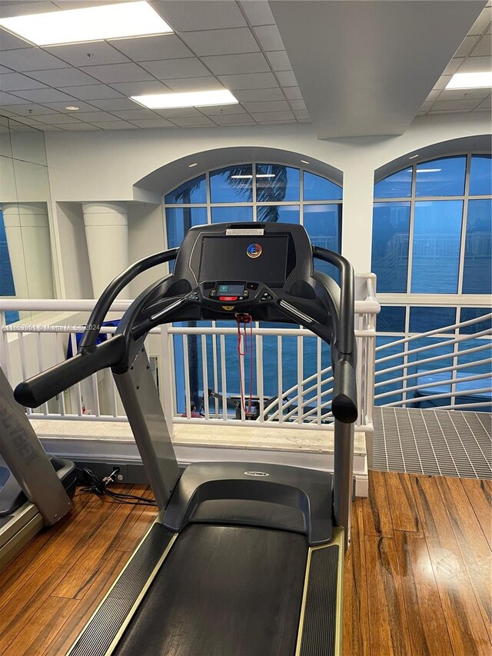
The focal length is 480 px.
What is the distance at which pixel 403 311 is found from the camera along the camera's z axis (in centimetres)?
804

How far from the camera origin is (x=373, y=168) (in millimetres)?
6590

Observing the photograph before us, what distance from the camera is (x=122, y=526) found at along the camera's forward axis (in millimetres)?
2633

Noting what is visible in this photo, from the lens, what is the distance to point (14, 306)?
2.91 metres

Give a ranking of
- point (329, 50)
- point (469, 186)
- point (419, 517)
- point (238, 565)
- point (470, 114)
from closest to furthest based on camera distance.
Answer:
point (238, 565) < point (419, 517) < point (329, 50) < point (470, 114) < point (469, 186)

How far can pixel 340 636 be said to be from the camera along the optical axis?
5.04ft

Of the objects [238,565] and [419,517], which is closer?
[238,565]

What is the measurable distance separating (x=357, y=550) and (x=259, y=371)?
109cm

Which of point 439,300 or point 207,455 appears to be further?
point 439,300

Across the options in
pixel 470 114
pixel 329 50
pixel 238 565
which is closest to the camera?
pixel 238 565

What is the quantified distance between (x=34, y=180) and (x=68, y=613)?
6476mm

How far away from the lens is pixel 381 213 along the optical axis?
8.08 meters

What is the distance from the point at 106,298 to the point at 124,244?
6193mm

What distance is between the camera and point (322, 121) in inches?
220

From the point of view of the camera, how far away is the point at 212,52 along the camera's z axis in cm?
401

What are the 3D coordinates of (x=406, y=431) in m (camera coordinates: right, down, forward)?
(1.22, 0.79, 3.68)

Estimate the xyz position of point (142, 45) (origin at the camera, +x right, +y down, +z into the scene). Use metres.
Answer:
(-0.83, -2.26, 3.85)

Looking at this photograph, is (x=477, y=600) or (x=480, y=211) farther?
(x=480, y=211)

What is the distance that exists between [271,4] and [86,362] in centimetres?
206

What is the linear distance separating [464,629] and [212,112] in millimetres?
5781

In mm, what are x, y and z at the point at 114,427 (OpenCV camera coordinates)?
(-881, 666, 3238)

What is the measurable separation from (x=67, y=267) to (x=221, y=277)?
6.41m

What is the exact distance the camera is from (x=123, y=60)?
4180 mm
